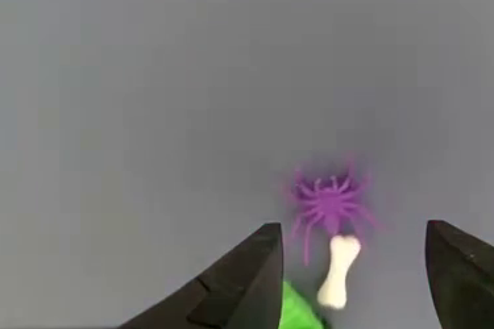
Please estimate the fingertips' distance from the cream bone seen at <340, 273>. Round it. It's 1 in.
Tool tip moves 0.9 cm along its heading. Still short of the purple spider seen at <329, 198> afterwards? yes
